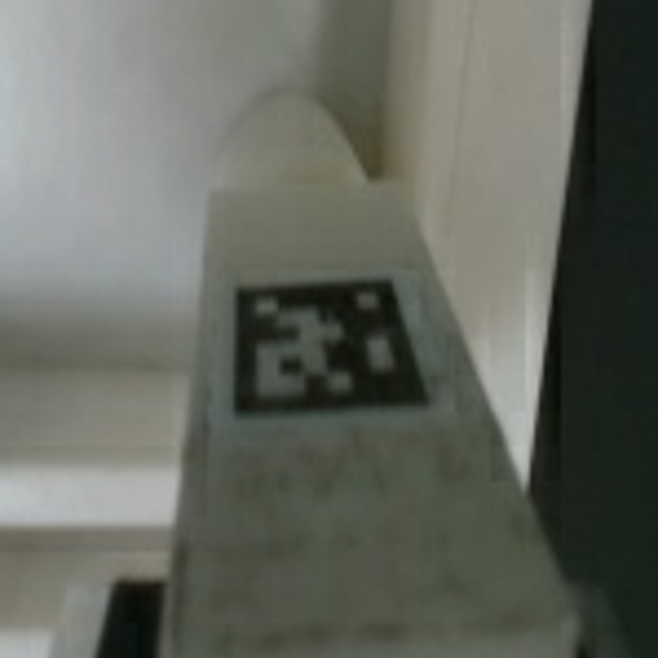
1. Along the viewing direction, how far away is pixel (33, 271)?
It's about 13.8 cm away.
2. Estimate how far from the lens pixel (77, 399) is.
It's roughly 14.0 cm from the lens.
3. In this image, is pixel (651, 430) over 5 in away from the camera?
yes
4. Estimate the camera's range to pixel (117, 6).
The depth is 13.0 cm.
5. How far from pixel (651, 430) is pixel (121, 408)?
Approximately 12.5 cm.
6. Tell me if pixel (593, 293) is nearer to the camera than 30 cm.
yes
